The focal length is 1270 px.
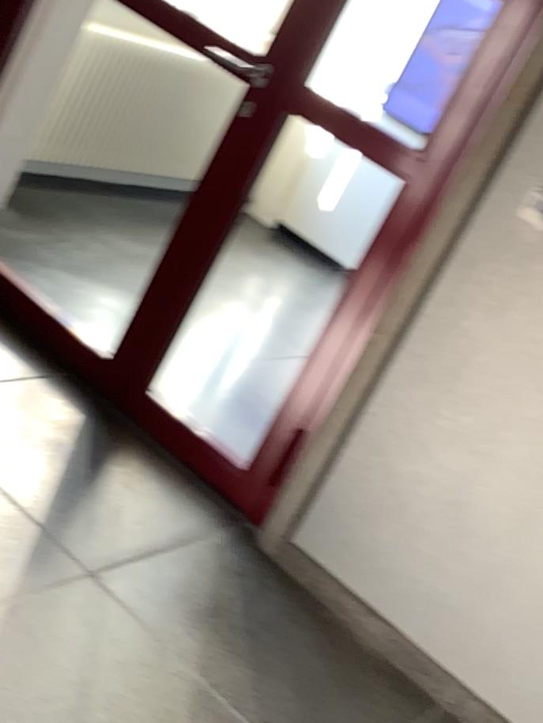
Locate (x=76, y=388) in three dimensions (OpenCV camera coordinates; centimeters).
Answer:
(-56, 7, 367)

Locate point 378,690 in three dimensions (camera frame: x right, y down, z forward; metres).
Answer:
(0.25, 0.77, 3.06)

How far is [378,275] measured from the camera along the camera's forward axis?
129 inches

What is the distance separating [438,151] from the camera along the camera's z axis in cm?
313

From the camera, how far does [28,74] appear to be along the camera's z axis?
441cm

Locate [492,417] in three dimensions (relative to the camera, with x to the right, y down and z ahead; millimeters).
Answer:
(529, 134, 3078)

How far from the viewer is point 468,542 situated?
3.13m

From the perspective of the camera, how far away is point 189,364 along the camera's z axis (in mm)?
4479

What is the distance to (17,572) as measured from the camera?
2.77 meters

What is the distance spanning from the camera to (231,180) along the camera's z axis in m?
3.51

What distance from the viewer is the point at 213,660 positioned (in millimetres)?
2841

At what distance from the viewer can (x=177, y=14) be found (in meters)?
3.70

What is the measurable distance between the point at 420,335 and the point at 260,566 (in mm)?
729
